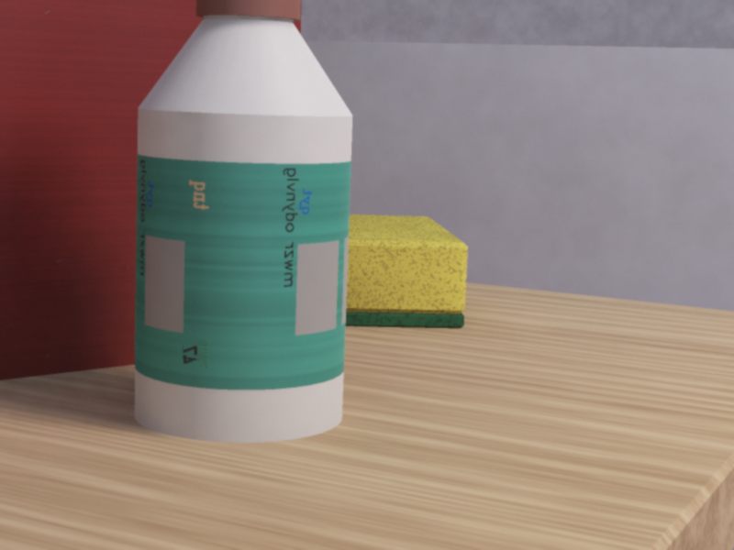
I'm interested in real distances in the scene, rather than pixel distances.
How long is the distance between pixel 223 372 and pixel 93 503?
0.211 ft

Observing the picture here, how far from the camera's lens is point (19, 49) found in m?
0.410

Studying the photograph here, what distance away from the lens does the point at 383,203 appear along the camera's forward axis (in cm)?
96.7

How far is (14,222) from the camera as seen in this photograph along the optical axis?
417 mm

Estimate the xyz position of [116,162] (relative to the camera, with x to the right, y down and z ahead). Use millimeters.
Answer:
(-85, -38, 437)

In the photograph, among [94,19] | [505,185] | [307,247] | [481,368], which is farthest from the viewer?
[505,185]

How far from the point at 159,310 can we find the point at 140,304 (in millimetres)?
11

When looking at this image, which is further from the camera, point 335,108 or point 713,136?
point 713,136

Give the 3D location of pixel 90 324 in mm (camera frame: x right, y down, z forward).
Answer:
(-94, 17, 439)

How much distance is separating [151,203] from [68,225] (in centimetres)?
8.0

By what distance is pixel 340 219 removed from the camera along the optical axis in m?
0.369

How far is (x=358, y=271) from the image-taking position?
536 mm

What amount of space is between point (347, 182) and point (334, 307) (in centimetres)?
3.6

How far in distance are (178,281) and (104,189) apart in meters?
0.093

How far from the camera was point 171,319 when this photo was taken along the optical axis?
358 mm

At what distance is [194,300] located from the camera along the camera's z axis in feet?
1.162

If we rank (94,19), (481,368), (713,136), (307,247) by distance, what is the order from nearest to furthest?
(307,247) → (94,19) → (481,368) → (713,136)

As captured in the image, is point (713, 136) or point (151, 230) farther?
point (713, 136)

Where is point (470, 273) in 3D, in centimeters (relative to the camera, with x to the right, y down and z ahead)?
(7.5, -0.1, 94.2)

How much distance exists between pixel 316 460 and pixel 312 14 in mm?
2852

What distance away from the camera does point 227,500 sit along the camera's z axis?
1.011ft

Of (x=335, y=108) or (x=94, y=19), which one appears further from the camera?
(x=94, y=19)

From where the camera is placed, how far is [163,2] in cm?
44.0
